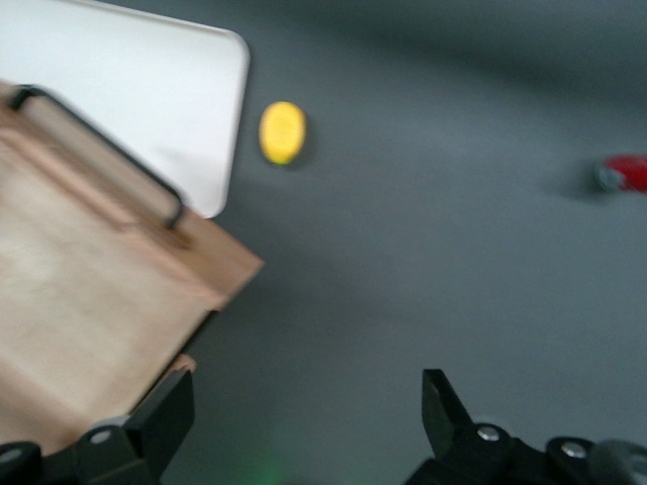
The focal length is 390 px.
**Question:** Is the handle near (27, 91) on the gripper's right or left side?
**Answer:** Left.

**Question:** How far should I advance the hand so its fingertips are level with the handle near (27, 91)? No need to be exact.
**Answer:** 19 cm.

